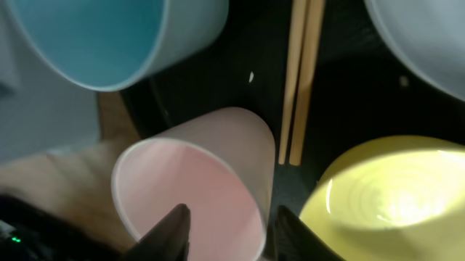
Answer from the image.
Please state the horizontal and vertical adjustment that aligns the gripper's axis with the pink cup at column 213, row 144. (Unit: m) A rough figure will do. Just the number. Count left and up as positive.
(0.01, 0.02)

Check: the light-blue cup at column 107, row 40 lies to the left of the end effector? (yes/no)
Yes.

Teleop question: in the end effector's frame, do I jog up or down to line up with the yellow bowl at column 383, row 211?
down

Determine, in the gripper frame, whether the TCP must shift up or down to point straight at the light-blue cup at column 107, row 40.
up

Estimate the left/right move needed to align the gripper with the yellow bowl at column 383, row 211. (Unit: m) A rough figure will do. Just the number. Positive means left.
-0.10

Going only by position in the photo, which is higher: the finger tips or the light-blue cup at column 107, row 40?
The light-blue cup at column 107, row 40.

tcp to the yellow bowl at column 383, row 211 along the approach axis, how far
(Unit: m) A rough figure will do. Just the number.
0.05

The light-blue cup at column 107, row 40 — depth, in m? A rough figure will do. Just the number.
0.11

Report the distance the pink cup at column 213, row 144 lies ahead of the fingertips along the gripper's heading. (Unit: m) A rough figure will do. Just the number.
0.02

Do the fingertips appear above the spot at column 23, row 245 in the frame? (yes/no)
Yes.

